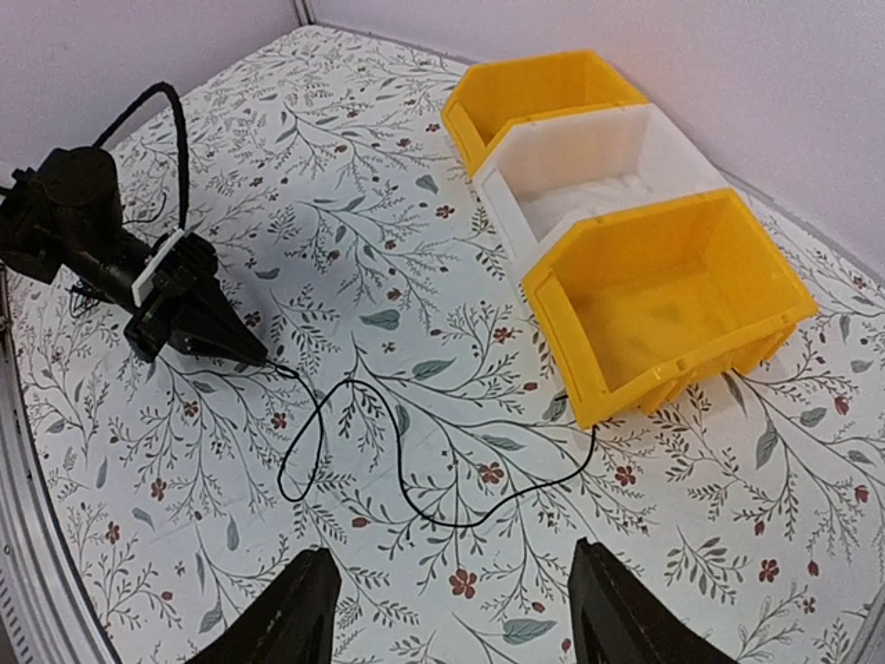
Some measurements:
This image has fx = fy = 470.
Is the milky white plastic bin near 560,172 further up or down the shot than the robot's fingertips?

The milky white plastic bin near 560,172 is further up in the shot.

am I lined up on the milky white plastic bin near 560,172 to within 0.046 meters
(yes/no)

no

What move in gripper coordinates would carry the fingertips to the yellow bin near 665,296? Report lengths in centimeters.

In the end effector's own frame, reaching the yellow bin near 665,296 takes a move of 17.8 centimeters right, 3.8 centimeters down and 26.5 centimeters forward.

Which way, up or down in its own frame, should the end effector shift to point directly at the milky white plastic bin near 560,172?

In the gripper frame, pointing straight at the milky white plastic bin near 560,172 requires the gripper to move up.

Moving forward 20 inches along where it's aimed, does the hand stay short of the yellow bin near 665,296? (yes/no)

no

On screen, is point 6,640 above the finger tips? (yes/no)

No.

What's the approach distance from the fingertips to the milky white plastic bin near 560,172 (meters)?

0.368 meters ahead.

